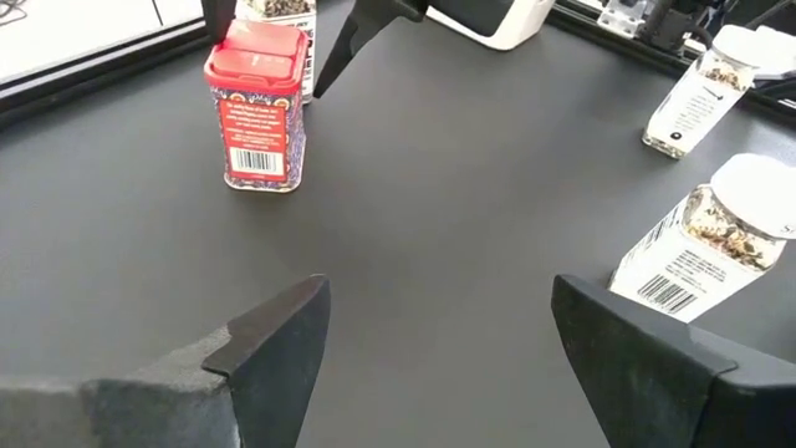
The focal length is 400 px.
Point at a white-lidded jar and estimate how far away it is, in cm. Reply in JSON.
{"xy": [714, 82], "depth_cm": 33.3}
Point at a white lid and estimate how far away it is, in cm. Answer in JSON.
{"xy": [753, 182], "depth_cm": 18.7}
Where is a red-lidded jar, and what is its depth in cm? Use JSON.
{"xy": [255, 61], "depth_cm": 21.1}
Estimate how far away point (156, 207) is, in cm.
23.6
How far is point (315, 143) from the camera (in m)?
0.299
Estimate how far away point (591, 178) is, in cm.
33.9
